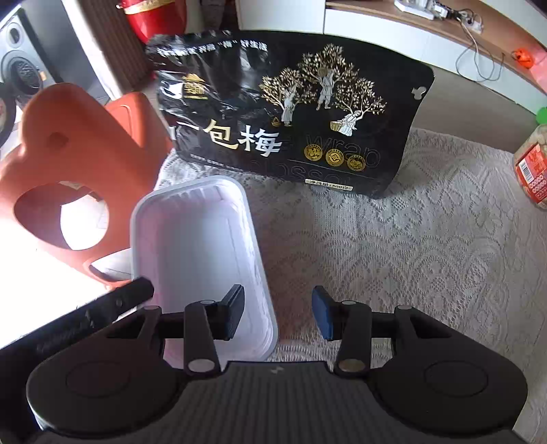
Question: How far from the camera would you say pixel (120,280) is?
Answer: 0.617 meters.

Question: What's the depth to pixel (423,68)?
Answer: 0.131 meters.

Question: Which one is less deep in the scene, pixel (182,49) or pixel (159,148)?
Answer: Pixel (182,49).

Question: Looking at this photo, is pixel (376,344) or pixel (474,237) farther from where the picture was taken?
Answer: Pixel (474,237).

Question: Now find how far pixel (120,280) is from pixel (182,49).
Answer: 0.660 meters.

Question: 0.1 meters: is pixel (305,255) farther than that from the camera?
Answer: Yep.

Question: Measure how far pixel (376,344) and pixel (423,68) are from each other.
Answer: 0.233 meters.

